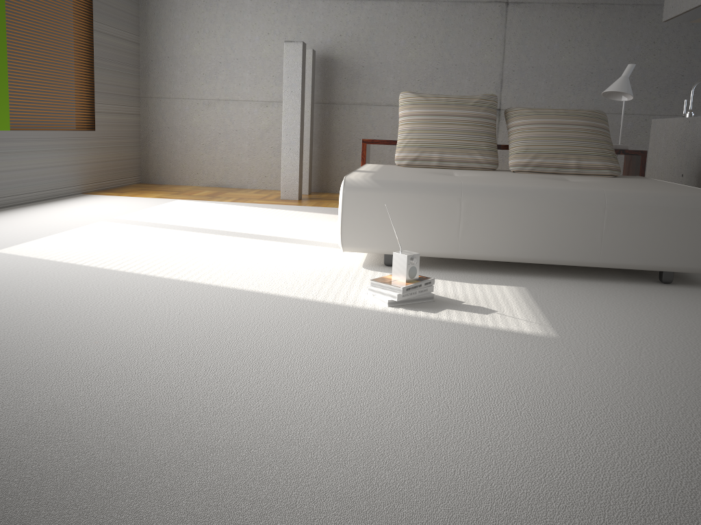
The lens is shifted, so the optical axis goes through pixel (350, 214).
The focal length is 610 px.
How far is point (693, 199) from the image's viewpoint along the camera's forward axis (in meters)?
3.25

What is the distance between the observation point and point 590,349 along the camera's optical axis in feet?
7.52

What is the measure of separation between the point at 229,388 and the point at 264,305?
86 cm

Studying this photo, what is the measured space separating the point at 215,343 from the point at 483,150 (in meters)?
2.99

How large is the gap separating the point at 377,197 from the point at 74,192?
4.15m

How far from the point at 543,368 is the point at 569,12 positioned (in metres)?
5.89

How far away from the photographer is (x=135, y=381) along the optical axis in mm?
1856

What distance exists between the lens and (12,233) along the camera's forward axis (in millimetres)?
4112

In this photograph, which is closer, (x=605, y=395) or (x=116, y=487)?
(x=116, y=487)

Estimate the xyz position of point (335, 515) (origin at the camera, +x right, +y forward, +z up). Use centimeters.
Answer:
(-3, 125, -62)

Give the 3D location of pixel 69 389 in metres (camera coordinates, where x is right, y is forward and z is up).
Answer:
(-0.83, 1.78, -0.52)

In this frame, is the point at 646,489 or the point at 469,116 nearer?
the point at 646,489

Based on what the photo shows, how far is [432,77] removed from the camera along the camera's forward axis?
283 inches

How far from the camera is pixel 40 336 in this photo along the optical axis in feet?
7.22

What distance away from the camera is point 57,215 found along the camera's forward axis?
493 centimetres

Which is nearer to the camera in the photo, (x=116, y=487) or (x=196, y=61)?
(x=116, y=487)

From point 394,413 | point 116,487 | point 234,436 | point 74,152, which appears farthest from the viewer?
point 74,152

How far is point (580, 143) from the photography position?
445cm

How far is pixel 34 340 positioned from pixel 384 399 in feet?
4.22

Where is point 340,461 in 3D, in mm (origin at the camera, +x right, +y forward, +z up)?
(-24, 1451, -594)

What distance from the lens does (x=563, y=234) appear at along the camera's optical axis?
131 inches

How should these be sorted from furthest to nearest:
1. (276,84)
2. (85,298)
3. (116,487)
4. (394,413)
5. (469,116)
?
(276,84)
(469,116)
(85,298)
(394,413)
(116,487)

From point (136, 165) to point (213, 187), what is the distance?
3.36ft
